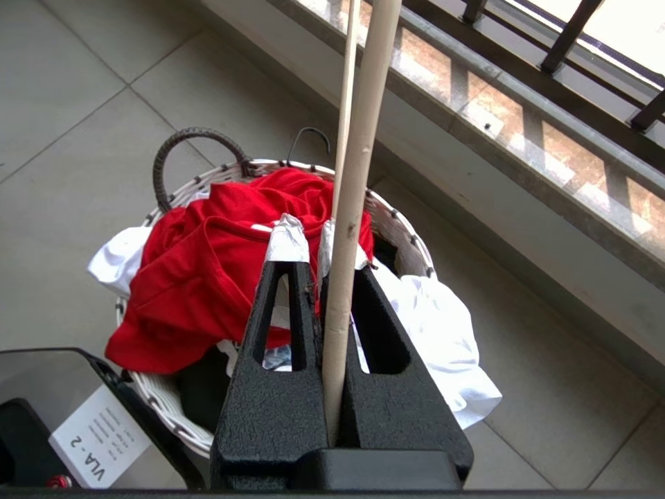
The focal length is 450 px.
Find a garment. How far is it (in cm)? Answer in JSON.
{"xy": [193, 285], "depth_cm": 43.7}
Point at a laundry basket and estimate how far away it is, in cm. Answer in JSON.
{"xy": [156, 387], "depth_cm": 50.6}
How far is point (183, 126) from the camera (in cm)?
101.3
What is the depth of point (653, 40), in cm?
51.2
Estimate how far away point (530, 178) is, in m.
0.603
